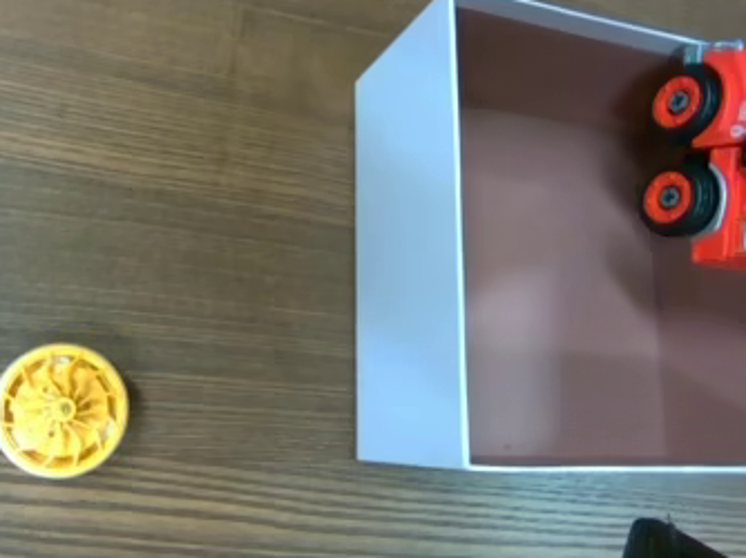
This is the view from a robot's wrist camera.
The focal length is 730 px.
If you cropped inward from the right edge of this photo, which would be cut off first, the yellow disc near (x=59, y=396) or the red toy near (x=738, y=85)?
=> the red toy
With the photo rotated by one half turn, is the red toy to the right or left of the yellow disc?
=> left
